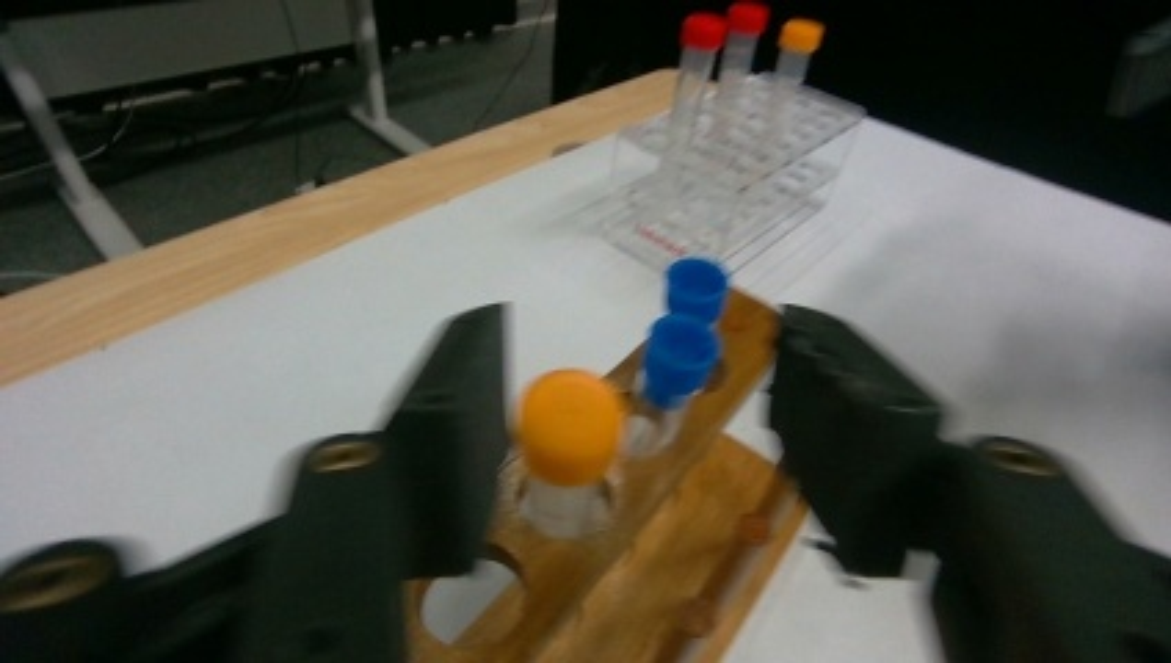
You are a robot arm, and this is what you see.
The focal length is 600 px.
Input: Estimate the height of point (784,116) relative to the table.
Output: It's 0.070 m up.
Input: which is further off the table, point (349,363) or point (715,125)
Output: It's point (715,125).
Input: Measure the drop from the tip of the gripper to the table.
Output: The tips are 0.130 m up.
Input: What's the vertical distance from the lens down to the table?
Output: It's 0.211 m up.
